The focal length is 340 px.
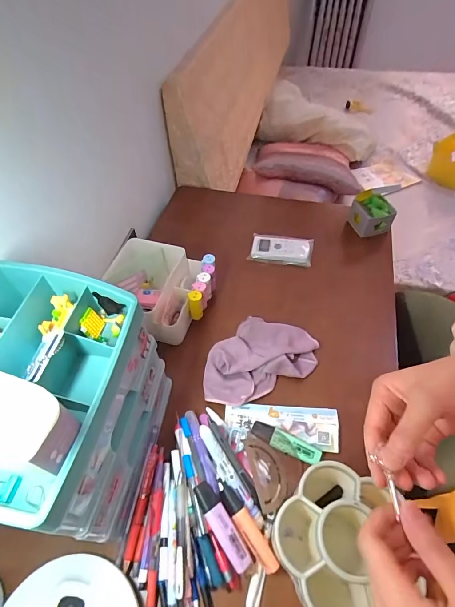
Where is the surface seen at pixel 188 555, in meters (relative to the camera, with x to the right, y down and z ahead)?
(-0.047, 0.306, 0.412)

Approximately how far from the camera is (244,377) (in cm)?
55.6

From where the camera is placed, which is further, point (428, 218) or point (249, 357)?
point (428, 218)

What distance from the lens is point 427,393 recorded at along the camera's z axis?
25.5 cm

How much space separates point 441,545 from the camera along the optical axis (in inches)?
8.30

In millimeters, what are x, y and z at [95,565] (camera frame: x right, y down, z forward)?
(-159, 317, 410)

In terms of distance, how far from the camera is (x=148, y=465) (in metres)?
0.459

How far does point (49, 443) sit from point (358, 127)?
1.919 meters

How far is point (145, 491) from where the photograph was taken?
1.469ft

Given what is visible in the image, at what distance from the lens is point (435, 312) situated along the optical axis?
2.361ft

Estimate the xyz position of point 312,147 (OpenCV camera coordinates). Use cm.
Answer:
(38.1, -70.2, 152.5)

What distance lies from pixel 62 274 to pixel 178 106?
602mm

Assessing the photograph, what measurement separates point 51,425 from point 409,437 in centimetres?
27.6

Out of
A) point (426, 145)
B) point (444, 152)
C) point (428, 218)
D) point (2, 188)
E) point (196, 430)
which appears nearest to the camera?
point (196, 430)

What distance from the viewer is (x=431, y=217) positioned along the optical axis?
137.6 centimetres

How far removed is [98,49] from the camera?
557 millimetres

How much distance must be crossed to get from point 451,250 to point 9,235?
141.0 cm

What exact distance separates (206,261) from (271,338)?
7.25 inches

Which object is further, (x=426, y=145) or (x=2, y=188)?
(x=426, y=145)

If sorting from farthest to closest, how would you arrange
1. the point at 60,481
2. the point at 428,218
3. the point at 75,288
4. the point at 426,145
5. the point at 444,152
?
the point at 426,145 → the point at 444,152 → the point at 428,218 → the point at 75,288 → the point at 60,481

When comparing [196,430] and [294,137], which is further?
[294,137]

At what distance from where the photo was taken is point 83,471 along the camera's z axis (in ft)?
1.056

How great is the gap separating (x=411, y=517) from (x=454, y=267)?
1220 mm
